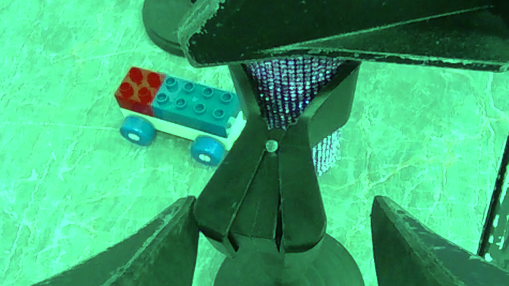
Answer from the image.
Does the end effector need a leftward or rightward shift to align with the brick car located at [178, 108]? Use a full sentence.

In this image, the brick car located at [178, 108] sits on the gripper's left.

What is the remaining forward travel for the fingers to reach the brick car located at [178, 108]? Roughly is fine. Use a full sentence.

The brick car located at [178, 108] lies ahead of the gripper tips, along the gripper axis, by 171 mm.

